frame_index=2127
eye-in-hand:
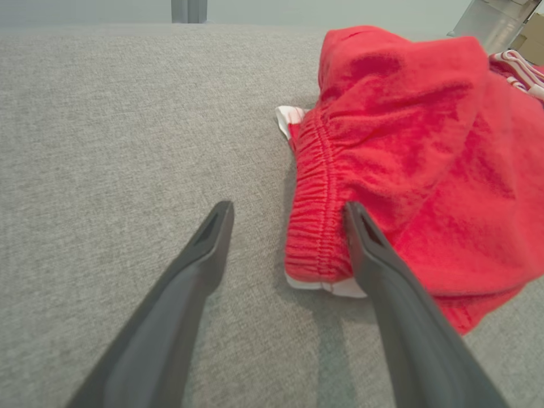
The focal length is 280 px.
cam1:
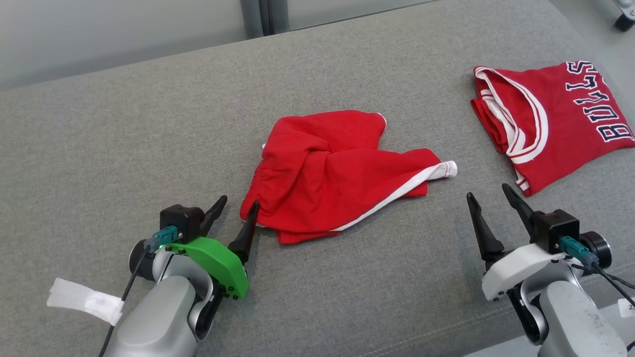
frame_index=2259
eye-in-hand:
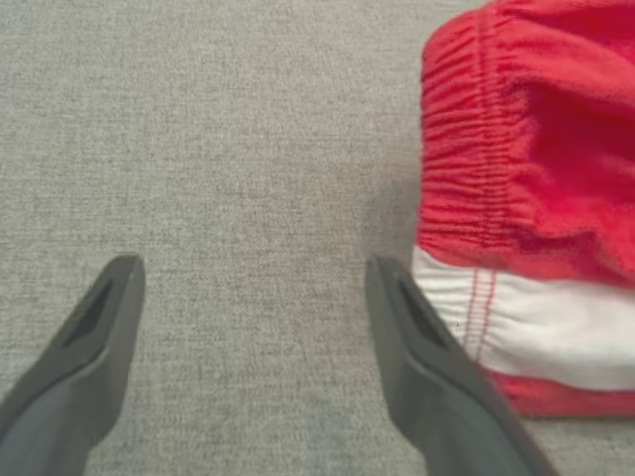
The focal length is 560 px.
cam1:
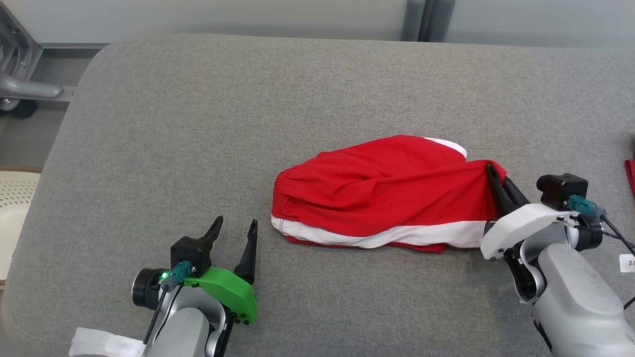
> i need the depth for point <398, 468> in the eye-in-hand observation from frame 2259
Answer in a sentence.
It's about 130 millimeters away.
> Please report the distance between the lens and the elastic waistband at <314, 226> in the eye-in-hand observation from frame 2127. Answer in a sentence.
The depth is 109 millimeters.
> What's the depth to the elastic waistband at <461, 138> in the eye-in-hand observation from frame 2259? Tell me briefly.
Looks like 128 millimeters.
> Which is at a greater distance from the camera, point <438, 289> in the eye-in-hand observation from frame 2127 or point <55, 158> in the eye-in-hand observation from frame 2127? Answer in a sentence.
I think point <55, 158> in the eye-in-hand observation from frame 2127.
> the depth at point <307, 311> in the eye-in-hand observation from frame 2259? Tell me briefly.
Around 150 millimeters.
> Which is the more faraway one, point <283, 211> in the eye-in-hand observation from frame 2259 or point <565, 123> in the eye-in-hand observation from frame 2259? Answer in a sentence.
It's point <283, 211> in the eye-in-hand observation from frame 2259.
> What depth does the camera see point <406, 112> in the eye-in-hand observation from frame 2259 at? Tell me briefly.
Somewhere near 211 millimeters.
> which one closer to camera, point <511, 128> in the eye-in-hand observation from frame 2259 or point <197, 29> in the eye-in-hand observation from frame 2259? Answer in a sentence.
Point <511, 128> in the eye-in-hand observation from frame 2259 is nearer.
